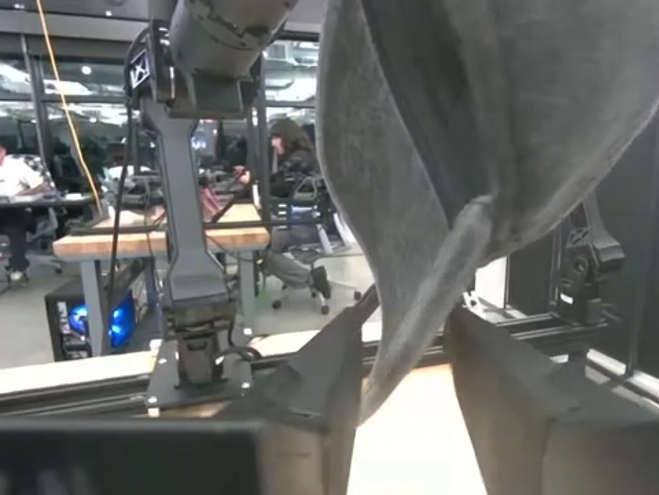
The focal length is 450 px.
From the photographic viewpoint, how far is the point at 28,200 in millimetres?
3759

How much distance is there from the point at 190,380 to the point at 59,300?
7.040 ft

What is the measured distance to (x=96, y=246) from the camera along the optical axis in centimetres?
172.7

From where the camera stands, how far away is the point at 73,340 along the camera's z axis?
7.674 ft

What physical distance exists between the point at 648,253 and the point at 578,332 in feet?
5.555

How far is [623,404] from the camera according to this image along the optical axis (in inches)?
2.29

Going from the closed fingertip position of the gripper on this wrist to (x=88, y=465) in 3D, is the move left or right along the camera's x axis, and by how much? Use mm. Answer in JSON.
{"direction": "left", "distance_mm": 39}

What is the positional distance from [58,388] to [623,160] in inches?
92.89

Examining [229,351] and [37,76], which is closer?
[229,351]

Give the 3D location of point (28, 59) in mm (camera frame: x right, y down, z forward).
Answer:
(-2646, -1654, 4146)

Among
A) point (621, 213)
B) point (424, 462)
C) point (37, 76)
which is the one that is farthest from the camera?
point (37, 76)

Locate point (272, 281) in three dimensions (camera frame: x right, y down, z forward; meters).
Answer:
(-0.437, 0.264, 3.533)

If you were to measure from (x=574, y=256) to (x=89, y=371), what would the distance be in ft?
2.504

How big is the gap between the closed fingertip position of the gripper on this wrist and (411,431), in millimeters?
431

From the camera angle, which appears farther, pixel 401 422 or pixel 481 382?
pixel 401 422

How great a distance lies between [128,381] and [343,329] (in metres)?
0.599

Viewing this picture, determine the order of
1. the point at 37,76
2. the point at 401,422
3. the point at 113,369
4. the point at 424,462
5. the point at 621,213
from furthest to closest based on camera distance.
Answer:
the point at 37,76
the point at 621,213
the point at 113,369
the point at 401,422
the point at 424,462

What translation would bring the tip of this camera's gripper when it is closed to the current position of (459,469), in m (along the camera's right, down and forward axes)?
(0.108, 0.198, 0.315)

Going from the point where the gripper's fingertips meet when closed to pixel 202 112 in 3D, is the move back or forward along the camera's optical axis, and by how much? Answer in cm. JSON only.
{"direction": "forward", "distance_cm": 23.7}

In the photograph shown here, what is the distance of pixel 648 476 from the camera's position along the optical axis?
40mm

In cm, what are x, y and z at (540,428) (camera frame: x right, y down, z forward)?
(3.0, 2.6, 6.0)

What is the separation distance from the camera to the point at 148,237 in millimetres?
1697

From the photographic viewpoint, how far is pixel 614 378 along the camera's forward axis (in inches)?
80.82

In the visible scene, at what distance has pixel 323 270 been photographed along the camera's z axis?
3.376 meters

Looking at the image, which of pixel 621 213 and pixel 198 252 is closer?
pixel 198 252

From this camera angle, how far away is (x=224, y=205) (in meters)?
2.091

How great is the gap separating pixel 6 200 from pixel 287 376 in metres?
4.497
